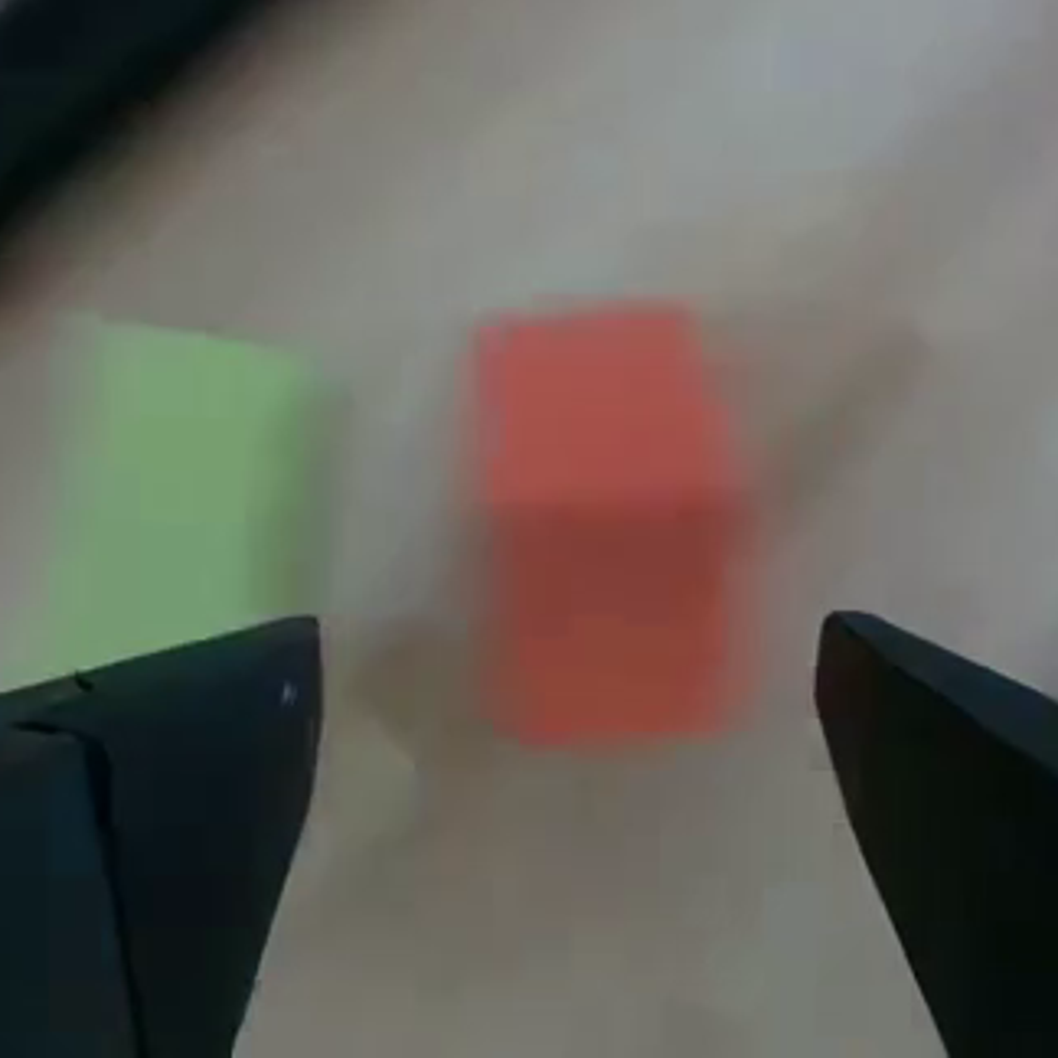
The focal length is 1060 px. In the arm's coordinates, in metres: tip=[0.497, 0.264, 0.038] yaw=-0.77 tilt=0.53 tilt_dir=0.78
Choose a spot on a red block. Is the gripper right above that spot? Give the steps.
Red block: at (605, 520)
Spot straight below the gripper: (555, 667)
Gap right in the picture ≈ 0.005 m
Gap up in the picture ≈ 0.018 m
Picture right, in the arm's axes = (cos(yaw), sin(yaw)) = (cos(-0.77), sin(-0.77)) = (0.718, -0.696)
Picture up, in the arm's axes = (-sin(yaw), cos(yaw)) = (0.696, 0.718)
Move = gap right × picture right + gap up × picture up = 0.005 × (0.718, -0.696) + 0.018 × (0.696, 0.718) = (0.016, 0.009) m
Goal = tip + move = (0.497, 0.264) + (0.016, 0.009) = (0.513, 0.273) m
Length of the move = √(0.016² + 0.009²) = 0.018 m
Lined up (within 0.02 m)? 0.018 < 0.02, so yes
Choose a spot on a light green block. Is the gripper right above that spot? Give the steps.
Light green block: at (184, 504)
Spot straight below the gripper: (555, 667)
Gap right in the picture ≈ -0.050 m
Gap up in the picture ≈ 0.021 m
Picture right, in the arm's axes = (cos(yaw), sin(yaw)) = (cos(-0.77), sin(-0.77)) = (0.718, -0.696)
Picture up, in the arm's axes = (-sin(yaw), cos(yaw)) = (0.696, 0.718)
Move = gap right × picture right + gap up × picture up = -0.050 × (0.718, -0.696) + 0.021 × (0.696, 0.718) = (-0.021, 0.050) m
Goal = tip + move = (0.497, 0.264) + (-0.021, 0.050) = (0.476, 0.314) m
Length of the move = √((-0.021)² + 0.050²) = 0.054 m
Lined up (within 0.02 m)? 0.054 ≥ 0.02, so no
